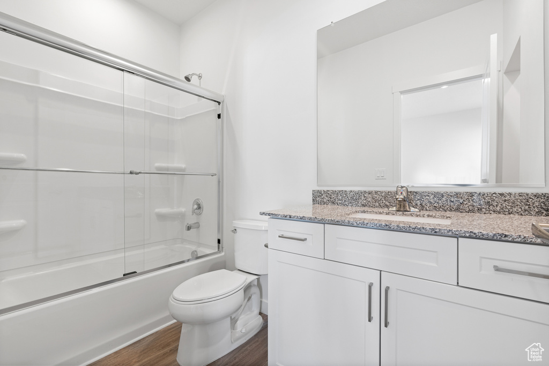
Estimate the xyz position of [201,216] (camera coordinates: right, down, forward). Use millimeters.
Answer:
(-636, 296, 2227)

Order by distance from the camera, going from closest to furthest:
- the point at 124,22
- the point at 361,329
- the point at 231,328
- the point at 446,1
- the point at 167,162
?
the point at 361,329, the point at 446,1, the point at 231,328, the point at 167,162, the point at 124,22

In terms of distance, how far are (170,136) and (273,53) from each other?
1.05 metres

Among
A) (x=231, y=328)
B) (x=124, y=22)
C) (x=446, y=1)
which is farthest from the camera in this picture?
(x=124, y=22)

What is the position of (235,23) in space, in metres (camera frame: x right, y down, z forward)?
(-0.35, -1.43, 2.29)

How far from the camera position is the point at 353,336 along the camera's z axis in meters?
1.04

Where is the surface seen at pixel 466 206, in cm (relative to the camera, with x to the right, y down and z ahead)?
(93, 11, 124)

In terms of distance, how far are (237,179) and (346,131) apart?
1.05 metres

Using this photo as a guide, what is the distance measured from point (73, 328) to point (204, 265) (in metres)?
0.91

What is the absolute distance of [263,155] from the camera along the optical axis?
205 centimetres

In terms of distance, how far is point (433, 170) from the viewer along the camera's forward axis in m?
1.34

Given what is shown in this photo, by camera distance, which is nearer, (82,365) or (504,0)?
(504,0)

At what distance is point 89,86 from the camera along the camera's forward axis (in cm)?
164

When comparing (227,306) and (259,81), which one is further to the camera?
(259,81)

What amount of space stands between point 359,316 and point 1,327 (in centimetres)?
165

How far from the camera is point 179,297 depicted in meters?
1.39

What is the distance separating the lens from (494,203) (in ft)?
3.84

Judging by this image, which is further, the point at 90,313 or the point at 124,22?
the point at 124,22

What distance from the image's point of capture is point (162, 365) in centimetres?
144

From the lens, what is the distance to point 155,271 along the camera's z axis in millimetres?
1852

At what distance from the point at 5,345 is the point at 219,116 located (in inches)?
77.5

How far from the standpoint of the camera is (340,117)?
65.2 inches

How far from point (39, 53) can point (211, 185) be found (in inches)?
53.9
